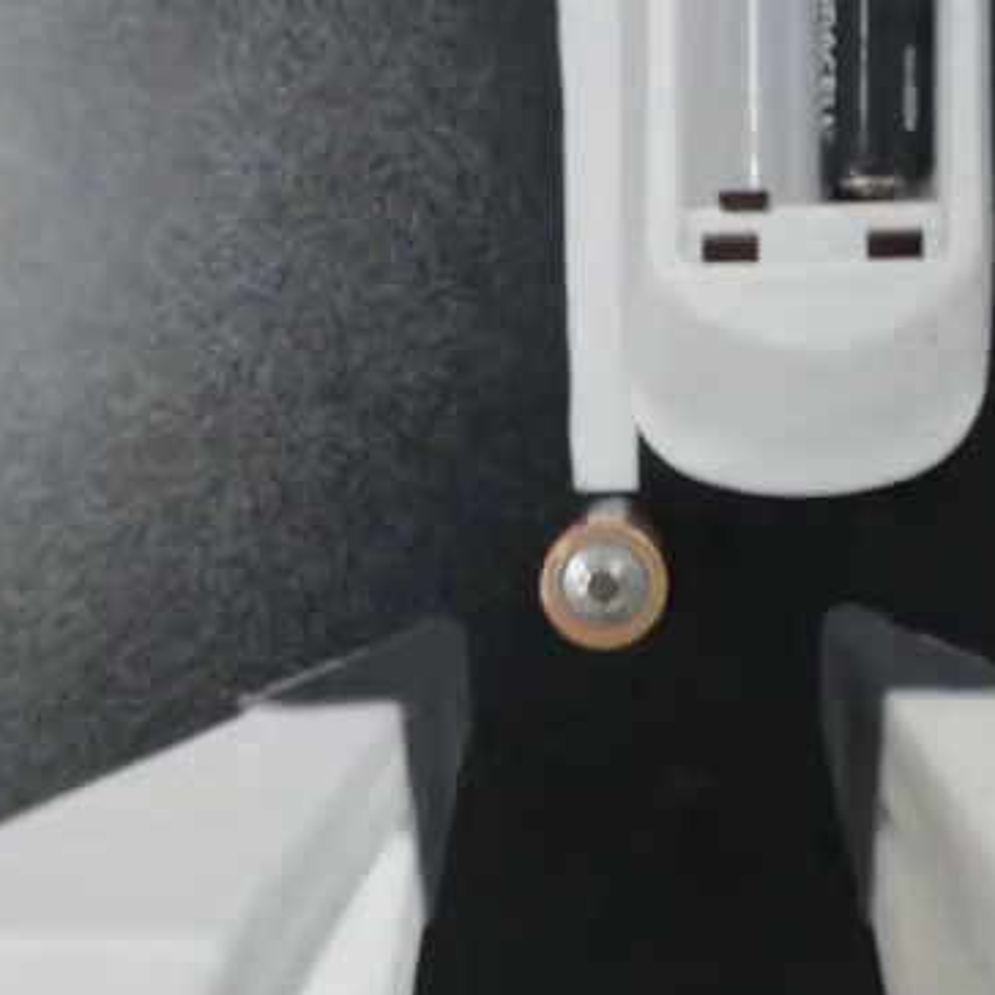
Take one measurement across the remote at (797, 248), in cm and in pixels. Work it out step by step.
True size ≈ 5.7 cm
Edges: (569, 248), (993, 248)
Size in the image = 993 − 569 = 424 px
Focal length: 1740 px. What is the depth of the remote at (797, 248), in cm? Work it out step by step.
Depth = focal length × true size / size in the image = 1740 × 5.7 / 424 = 23.4 cm
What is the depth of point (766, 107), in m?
0.221
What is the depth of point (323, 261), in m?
0.235
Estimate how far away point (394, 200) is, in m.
0.234
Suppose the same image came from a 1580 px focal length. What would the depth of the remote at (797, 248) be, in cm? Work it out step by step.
Depth = focal length × true size / size in the image = 1580 × 5.7 / 424 = 21.2 cm
